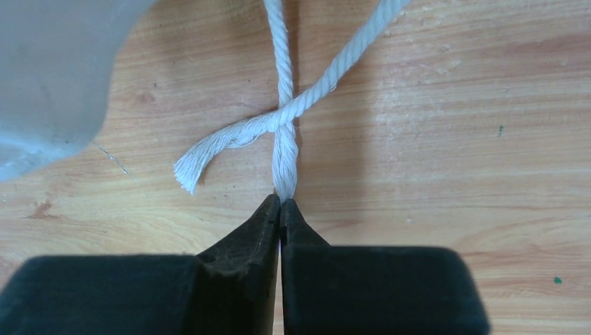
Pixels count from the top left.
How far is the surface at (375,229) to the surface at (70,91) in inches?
About 5.2 inches.
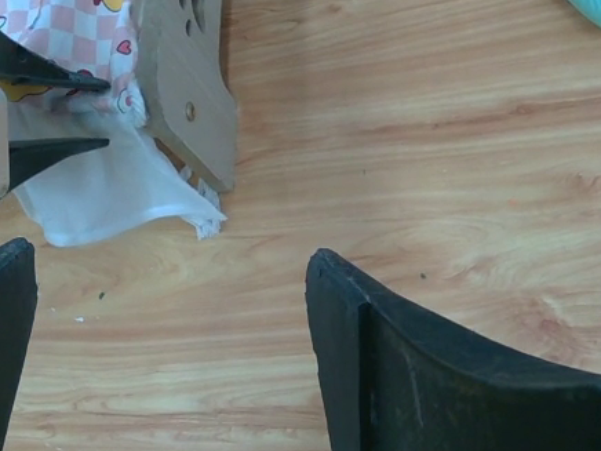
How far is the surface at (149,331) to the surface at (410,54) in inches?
About 11.1 inches.
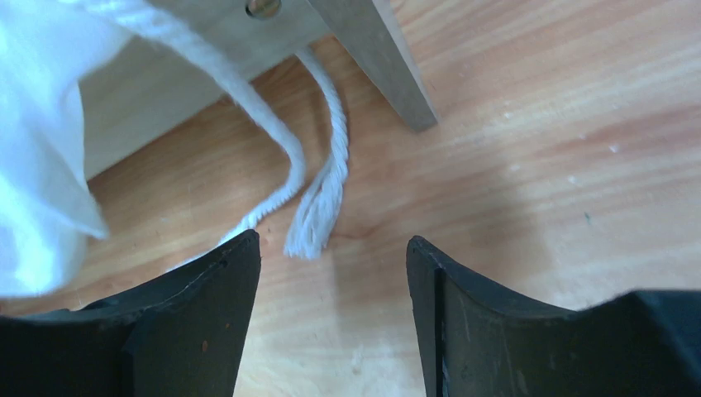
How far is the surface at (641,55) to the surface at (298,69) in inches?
About 6.4 inches.
